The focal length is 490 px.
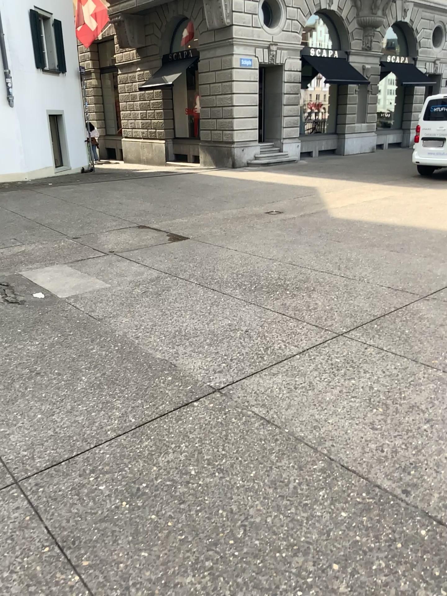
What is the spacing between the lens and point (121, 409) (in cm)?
261

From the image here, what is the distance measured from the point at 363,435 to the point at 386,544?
2.05 ft

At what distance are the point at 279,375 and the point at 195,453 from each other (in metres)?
0.83

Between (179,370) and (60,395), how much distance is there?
2.28 ft

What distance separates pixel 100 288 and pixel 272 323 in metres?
1.77

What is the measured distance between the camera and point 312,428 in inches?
93.8

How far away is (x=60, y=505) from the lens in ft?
6.45

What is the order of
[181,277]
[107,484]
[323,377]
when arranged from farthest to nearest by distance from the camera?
[181,277] → [323,377] → [107,484]

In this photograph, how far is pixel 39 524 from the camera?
188 cm

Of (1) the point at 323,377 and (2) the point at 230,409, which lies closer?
(2) the point at 230,409

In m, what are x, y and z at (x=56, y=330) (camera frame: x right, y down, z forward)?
(-1.23, 0.29, 3.65)

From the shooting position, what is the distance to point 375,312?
371 centimetres

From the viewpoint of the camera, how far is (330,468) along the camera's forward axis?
2.11 metres

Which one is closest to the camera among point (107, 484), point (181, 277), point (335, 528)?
point (335, 528)

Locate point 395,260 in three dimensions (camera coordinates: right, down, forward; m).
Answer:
(1.71, -0.30, 4.88)

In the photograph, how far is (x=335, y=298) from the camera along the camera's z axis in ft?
13.2

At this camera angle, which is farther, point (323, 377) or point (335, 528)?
point (323, 377)

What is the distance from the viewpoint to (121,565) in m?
1.70

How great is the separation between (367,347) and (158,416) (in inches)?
56.7

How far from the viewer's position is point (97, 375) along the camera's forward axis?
298cm

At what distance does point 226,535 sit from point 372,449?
0.80 m

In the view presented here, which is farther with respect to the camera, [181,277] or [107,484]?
[181,277]

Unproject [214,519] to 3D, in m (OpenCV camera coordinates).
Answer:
(-0.03, 0.86, 1.87)
